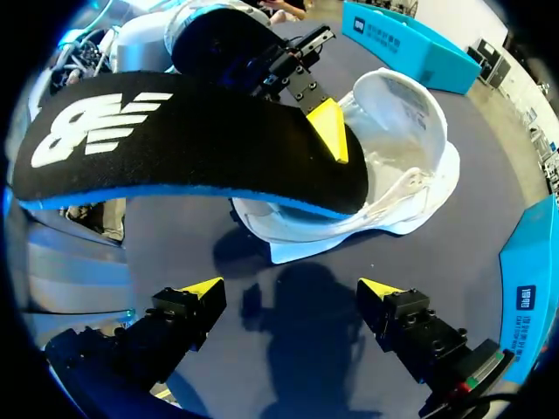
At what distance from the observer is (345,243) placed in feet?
0.663

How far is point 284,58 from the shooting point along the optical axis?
0.325 ft

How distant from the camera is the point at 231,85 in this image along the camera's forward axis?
0.119m

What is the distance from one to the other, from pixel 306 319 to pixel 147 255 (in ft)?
0.802

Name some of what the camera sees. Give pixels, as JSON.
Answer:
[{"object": "insole", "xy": [175, 140]}]

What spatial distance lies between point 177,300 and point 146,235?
0.779 feet

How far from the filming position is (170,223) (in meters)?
0.222

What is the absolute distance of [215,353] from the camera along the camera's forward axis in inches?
6.72

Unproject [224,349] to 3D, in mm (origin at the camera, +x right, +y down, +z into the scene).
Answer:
(-83, 168, 173)

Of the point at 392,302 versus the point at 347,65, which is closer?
the point at 392,302

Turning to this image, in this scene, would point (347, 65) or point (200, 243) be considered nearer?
point (200, 243)

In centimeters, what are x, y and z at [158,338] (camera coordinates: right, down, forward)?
(-4.7, 4.3, 4.1)

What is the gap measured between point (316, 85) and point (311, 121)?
3.0 cm

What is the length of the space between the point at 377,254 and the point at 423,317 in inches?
5.83

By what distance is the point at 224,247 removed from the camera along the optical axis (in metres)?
0.209

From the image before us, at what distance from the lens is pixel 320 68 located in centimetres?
29.9

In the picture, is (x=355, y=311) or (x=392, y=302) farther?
(x=355, y=311)

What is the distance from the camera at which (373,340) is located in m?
0.167
